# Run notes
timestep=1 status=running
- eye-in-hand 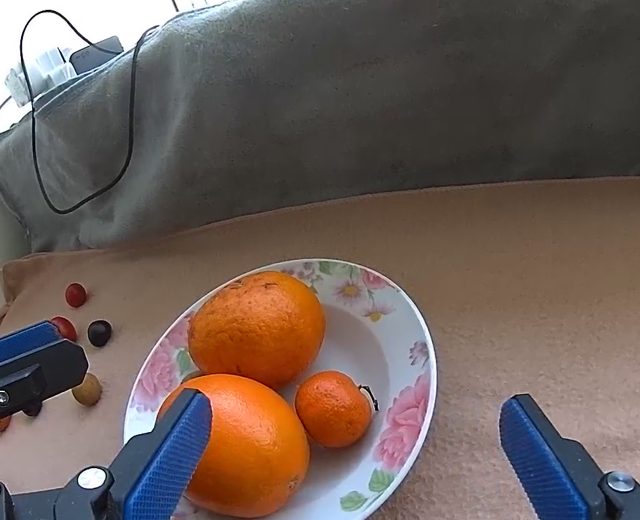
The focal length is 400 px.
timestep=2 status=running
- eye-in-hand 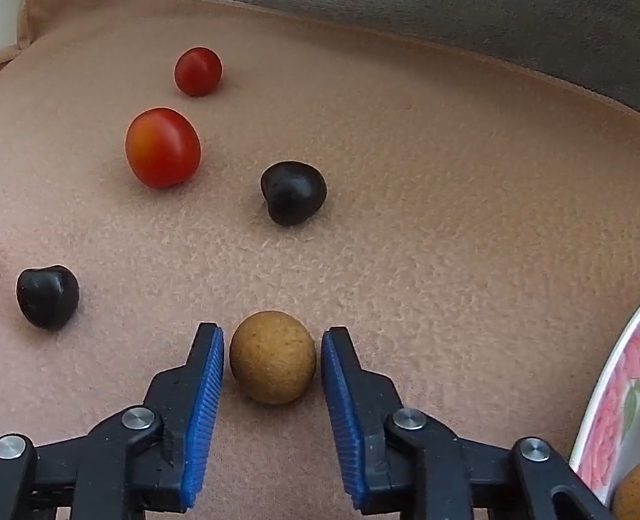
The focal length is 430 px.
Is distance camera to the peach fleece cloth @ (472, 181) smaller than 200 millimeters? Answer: yes
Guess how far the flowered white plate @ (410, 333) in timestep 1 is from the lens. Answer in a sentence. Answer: The camera sees the flowered white plate @ (410, 333) in timestep 1 at a depth of 194 millimeters.
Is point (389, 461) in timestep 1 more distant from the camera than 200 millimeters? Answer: no
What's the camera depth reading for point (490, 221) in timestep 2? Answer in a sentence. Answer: Measured from the camera, point (490, 221) in timestep 2 is 154 millimeters away.
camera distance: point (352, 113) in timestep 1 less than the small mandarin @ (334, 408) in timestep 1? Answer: no
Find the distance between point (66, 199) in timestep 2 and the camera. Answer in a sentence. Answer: The range from the camera to point (66, 199) in timestep 2 is 170 millimeters.
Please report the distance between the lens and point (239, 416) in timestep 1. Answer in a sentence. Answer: Seen from the camera, point (239, 416) in timestep 1 lies at a depth of 149 millimeters.
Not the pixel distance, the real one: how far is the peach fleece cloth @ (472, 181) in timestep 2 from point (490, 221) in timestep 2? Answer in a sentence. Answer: A string stretched from the peach fleece cloth @ (472, 181) in timestep 2 to point (490, 221) in timestep 2 would measure 20 millimeters.
